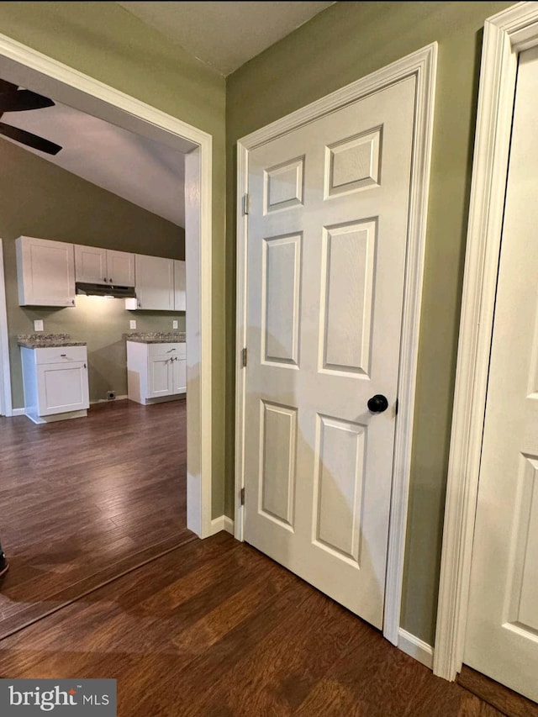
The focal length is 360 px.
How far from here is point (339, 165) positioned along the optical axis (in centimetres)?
138

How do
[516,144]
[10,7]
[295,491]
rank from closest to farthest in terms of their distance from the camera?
[10,7], [516,144], [295,491]

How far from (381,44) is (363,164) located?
0.33 meters

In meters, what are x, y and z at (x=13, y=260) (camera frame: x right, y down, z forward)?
(-2.94, -1.13, 4.19)

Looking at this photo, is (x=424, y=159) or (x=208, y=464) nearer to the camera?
(x=424, y=159)

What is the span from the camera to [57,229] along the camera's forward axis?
4480mm

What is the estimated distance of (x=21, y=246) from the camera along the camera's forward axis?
404 cm

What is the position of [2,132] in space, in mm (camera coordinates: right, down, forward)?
(-2381, -2017, 3252)

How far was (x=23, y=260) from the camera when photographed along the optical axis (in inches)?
159

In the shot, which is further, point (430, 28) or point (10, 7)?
point (430, 28)

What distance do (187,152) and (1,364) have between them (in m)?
3.78

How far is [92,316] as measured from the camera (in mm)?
4852

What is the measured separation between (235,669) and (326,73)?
7.24 ft

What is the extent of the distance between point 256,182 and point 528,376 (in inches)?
52.8

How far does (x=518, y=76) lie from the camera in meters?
1.07

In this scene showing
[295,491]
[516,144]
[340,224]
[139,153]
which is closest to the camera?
[516,144]

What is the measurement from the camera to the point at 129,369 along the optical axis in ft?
17.0

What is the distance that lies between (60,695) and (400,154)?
6.75 ft

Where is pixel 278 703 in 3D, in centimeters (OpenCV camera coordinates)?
(3, 112, 118)

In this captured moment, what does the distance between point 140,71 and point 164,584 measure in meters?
2.20

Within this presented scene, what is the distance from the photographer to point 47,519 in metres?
2.17

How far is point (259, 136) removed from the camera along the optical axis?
1.64m

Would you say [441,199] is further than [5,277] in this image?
No
